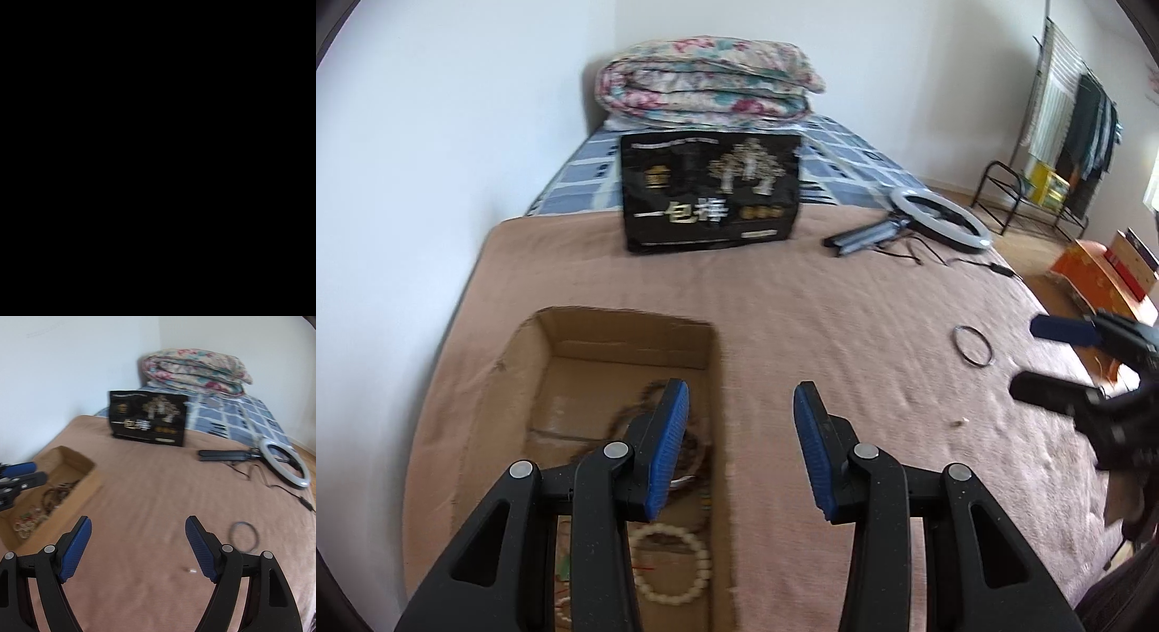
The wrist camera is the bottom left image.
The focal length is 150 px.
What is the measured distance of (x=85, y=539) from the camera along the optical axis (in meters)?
0.091

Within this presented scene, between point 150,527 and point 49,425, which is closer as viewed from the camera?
point 150,527

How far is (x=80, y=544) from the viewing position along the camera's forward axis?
8.2 centimetres

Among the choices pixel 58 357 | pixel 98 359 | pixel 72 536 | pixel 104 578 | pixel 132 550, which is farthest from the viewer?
pixel 98 359

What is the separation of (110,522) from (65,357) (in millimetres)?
612

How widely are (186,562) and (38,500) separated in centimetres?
35.0

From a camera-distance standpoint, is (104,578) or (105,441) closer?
(104,578)

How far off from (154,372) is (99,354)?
1.448 ft

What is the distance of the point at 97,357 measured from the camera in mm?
534

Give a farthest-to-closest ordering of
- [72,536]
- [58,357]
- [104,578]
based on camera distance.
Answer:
[58,357], [104,578], [72,536]

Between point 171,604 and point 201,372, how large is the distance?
1.097 m

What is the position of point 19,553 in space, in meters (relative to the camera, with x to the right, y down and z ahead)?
(-0.225, 0.134, 0.150)

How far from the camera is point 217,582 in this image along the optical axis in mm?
58

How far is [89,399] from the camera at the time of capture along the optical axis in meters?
0.598

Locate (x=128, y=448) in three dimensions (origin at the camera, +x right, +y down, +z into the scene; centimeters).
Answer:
(-8.2, -7.3, 42.9)

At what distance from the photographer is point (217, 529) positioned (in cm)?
26.2

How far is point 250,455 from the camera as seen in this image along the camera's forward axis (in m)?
0.398

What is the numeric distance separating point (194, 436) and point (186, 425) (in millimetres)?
94

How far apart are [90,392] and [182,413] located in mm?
480

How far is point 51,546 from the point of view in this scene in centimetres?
6.4

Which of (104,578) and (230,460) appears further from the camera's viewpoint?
(230,460)

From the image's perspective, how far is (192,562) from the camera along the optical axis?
0.220 meters

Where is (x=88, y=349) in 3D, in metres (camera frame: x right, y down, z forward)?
(-0.285, -0.564, 0.461)
